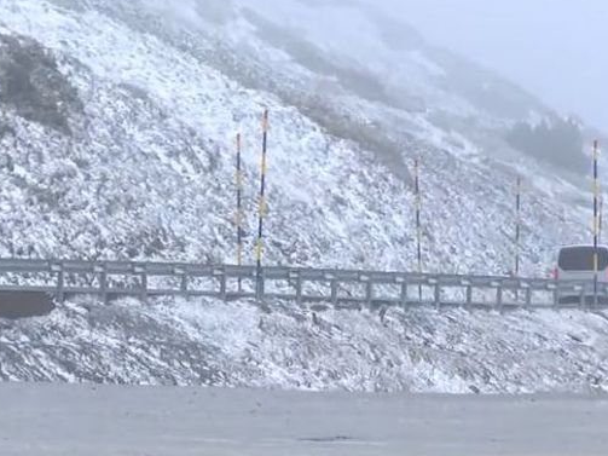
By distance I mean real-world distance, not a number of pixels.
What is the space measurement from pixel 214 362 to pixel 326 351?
387cm

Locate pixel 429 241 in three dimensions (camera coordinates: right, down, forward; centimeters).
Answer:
(508, 54, 7336)

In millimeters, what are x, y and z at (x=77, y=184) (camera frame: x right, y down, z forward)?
(-7495, -1443, 60092)

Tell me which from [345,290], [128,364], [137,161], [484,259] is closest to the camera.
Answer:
[128,364]

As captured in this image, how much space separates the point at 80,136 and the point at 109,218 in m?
5.26

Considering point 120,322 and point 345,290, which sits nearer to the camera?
point 120,322

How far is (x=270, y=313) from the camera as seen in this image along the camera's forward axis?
46.5m

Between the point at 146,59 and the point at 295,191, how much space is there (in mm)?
11746

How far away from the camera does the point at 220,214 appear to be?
6398 cm

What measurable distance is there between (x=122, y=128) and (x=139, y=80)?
7046 mm

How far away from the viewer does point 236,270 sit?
47632mm

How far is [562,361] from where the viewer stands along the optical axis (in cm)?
4960

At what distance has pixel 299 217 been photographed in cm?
6706

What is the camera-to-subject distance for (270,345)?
4422cm

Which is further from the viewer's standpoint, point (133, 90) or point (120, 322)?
point (133, 90)

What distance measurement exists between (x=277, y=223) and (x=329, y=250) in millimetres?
2139

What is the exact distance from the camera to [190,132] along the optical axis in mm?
69055

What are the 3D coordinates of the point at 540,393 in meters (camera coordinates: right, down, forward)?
(5.87, 4.10, 45.07)

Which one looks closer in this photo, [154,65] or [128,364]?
[128,364]

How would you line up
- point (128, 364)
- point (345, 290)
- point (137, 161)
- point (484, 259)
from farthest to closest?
1. point (484, 259)
2. point (137, 161)
3. point (345, 290)
4. point (128, 364)

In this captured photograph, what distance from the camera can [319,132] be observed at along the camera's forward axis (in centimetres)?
7677

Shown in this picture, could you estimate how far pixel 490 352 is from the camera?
4840cm

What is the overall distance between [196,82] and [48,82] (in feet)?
40.9
